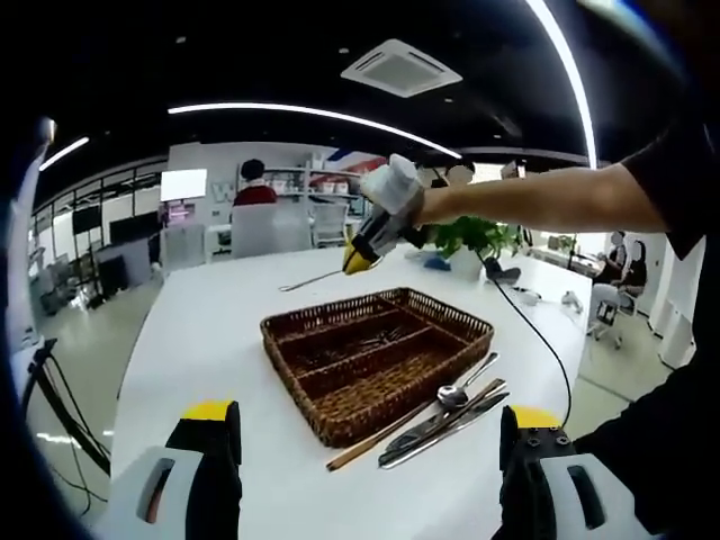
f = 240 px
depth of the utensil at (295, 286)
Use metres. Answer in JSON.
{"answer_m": 0.683}

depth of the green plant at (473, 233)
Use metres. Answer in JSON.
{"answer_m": 0.764}

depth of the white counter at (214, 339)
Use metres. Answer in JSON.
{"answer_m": 0.386}

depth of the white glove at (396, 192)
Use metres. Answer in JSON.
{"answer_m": 0.294}

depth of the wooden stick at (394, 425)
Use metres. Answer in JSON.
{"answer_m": 0.254}

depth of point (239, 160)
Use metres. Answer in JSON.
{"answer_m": 3.710}

